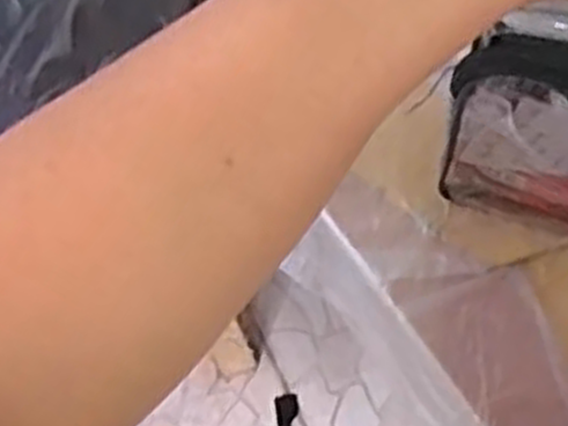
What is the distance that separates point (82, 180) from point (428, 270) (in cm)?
21.8

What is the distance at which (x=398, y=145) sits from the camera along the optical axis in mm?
453

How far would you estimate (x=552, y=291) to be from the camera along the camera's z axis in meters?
0.410

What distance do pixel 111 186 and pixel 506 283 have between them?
23.0 centimetres

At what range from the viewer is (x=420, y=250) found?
0.422 metres

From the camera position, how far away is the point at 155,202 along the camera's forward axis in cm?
23.8

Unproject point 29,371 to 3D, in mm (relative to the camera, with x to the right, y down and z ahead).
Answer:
(-64, 41, 239)

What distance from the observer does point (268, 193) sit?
0.815 feet

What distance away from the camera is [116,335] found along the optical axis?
0.248 metres

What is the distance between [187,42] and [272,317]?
84.1 cm

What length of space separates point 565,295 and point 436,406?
0.254 feet

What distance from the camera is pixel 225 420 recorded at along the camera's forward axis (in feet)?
3.399

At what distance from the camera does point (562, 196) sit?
15.40 inches

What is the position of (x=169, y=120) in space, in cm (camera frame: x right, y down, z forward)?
(-2.7, -2.2, 23.7)

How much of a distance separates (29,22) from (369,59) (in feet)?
0.705

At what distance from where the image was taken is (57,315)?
23.7 centimetres

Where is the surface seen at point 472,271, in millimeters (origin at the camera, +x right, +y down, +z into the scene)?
(87, 27, 417)
